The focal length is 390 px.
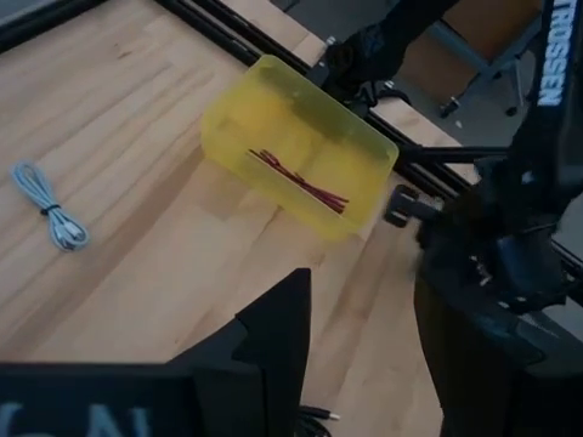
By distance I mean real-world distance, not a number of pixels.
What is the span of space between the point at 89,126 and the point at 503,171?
0.494 meters

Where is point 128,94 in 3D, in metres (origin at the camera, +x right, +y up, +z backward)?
(-0.222, 0.171, -0.563)

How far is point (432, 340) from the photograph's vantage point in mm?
89

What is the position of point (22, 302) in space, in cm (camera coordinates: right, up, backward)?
(-26.2, -8.3, -40.9)

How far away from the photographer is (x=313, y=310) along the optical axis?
0.511 meters

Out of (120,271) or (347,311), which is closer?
(120,271)

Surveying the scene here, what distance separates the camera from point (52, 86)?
20.82 inches

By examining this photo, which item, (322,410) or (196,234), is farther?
(196,234)

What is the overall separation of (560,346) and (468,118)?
8.658 ft

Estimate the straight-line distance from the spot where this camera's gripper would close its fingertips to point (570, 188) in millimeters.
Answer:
330

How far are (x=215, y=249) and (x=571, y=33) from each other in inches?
17.03

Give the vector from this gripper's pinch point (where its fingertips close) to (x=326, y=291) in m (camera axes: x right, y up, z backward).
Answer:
(0.027, -0.079, -0.421)

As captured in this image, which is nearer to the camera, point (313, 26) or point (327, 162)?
point (327, 162)

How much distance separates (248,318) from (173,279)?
0.417 metres

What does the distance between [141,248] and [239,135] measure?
0.224 m

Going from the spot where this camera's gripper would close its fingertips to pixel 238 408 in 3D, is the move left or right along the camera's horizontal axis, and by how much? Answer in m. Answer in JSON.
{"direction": "left", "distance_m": 0.027}

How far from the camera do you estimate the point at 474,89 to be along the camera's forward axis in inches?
85.17

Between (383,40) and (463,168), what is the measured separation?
32.9 cm

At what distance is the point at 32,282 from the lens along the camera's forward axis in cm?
42.0

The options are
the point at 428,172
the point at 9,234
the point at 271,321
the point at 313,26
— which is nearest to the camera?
the point at 271,321

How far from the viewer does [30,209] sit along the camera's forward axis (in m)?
0.451

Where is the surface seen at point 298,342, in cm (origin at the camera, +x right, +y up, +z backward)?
(0.2, -2.7, -8.6)

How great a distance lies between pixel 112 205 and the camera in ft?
1.586

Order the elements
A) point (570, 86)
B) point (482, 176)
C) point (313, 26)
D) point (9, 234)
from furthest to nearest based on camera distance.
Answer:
point (313, 26) → point (9, 234) → point (482, 176) → point (570, 86)

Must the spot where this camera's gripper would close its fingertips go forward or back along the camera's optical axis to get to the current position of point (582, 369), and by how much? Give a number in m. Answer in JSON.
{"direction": "back", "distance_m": 0.055}

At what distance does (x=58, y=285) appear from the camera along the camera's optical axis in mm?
426

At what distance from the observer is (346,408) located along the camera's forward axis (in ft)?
1.534
